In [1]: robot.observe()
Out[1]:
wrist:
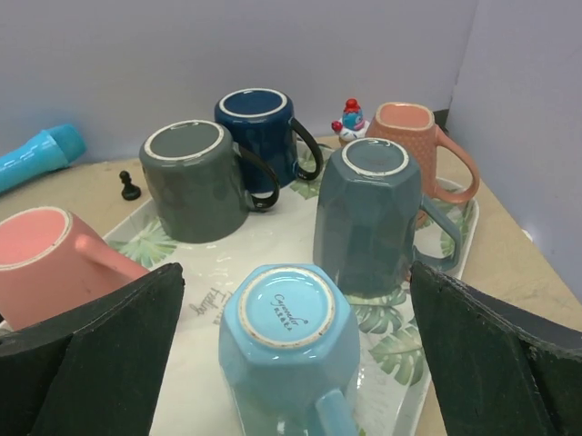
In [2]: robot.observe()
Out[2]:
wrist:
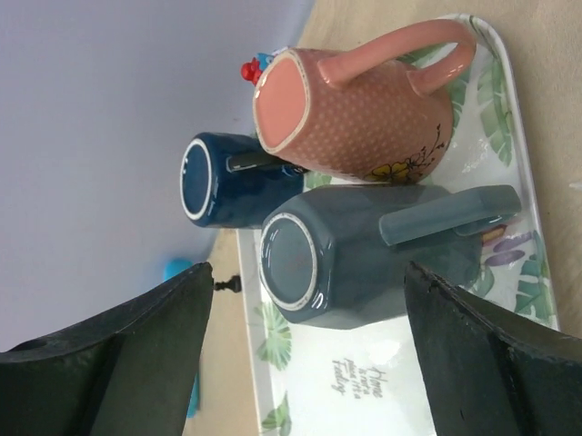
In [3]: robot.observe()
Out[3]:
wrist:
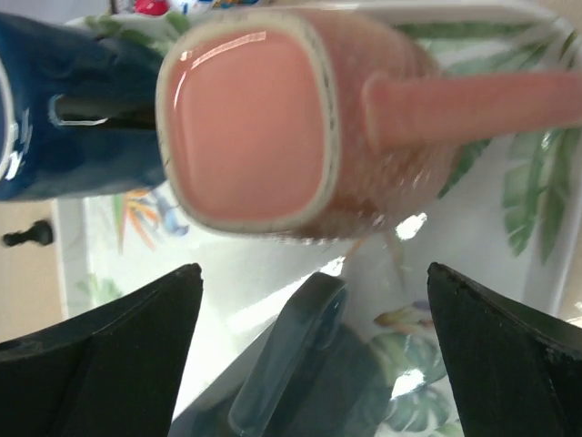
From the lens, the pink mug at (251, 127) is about 8.8 centimeters away.
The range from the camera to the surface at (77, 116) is 17.0 centimeters.
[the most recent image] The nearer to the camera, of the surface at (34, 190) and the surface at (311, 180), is the surface at (311, 180).
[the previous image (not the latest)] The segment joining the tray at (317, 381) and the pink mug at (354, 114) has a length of 25.1 centimeters.
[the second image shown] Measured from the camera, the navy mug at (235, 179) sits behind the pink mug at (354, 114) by 12.4 centimeters.
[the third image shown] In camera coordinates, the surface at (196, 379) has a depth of 26.8 centimeters.
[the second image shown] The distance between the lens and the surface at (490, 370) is 7.7 centimeters.
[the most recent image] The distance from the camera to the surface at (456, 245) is 17.0 centimeters.
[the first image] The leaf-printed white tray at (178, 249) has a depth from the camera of 37.4 centimeters.
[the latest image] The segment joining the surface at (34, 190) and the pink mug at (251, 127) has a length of 14.2 centimeters.
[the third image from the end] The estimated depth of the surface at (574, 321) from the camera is 30.4 centimeters.
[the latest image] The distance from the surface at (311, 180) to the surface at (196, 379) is 22.8 centimeters.
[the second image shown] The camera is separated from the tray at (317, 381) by 35.1 centimeters.
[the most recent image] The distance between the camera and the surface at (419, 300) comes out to 18.3 centimeters.
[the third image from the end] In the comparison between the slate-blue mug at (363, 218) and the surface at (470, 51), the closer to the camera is the slate-blue mug at (363, 218).
